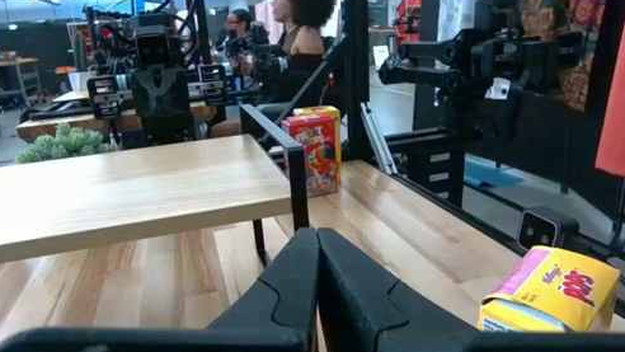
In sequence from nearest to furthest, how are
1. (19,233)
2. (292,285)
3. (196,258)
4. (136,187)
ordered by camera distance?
(292,285) < (19,233) < (136,187) < (196,258)

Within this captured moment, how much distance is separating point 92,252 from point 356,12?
0.58 metres

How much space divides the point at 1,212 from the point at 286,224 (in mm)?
350

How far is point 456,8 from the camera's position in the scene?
2999 millimetres

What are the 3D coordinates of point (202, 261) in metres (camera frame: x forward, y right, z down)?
(0.485, -0.132, 0.102)

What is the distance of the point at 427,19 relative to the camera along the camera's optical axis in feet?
11.02

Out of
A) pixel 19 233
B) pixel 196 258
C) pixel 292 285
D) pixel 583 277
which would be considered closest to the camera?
pixel 292 285

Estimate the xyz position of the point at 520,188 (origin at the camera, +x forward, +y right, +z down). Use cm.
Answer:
(273.7, 132.9, 8.1)

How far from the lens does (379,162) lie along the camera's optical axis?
766 millimetres

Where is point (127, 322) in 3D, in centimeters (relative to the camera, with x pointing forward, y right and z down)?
(38.2, -17.8, 14.1)

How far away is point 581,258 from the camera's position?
22.4 centimetres

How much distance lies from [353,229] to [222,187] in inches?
11.02

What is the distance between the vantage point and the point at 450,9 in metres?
3.10

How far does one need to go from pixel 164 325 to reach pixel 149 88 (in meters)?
0.29

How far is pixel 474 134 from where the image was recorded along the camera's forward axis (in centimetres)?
88.3

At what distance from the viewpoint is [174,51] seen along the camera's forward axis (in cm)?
56.4

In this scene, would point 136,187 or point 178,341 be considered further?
point 136,187

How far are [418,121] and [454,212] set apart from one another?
10.497 feet

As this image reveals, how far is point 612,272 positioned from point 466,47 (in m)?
0.56

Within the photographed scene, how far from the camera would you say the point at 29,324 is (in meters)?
0.38

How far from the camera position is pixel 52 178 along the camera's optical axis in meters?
0.34

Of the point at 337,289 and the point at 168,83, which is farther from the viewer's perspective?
the point at 168,83
